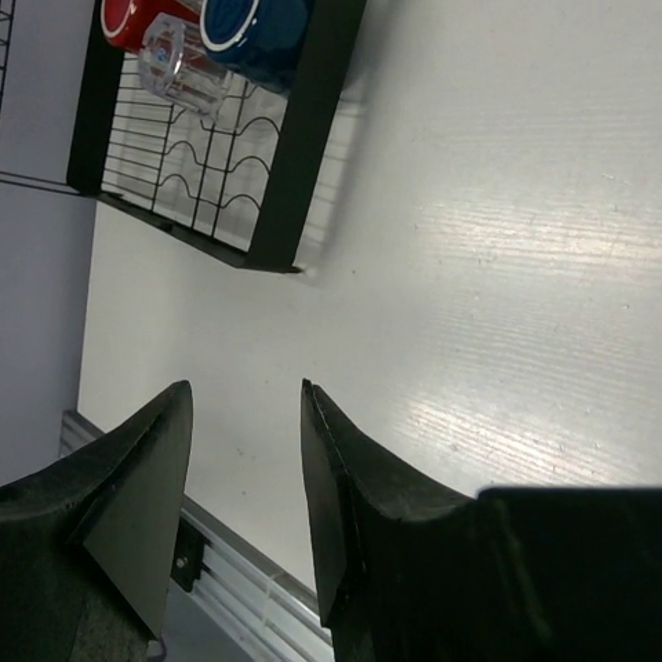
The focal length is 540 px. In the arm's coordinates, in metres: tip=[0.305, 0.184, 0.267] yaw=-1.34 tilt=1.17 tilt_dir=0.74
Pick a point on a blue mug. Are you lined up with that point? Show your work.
Blue mug: at (254, 37)
Where the gripper would land if lowered vertically: (585, 376)
Gap right in the image ≈ -0.165 m
Gap up in the image ≈ 0.234 m
Image right, in the arm's axes = (cos(yaw), sin(yaw)) = (cos(-1.34), sin(-1.34)) = (0.229, -0.973)
Image up, in the arm's axes = (-sin(yaw), cos(yaw)) = (0.973, 0.229)
Move = gap right × image right + gap up × image up = -0.165 × (0.229, -0.973) + 0.234 × (0.973, 0.229) = (0.190, 0.214) m
Goal = tip + move = (0.305, 0.184) + (0.190, 0.214) = (0.495, 0.398) m
Distance to move = √(0.190² + 0.214²) = 0.286 m
Lined up (within 0.02 m)? 0.286 ≥ 0.02, so no
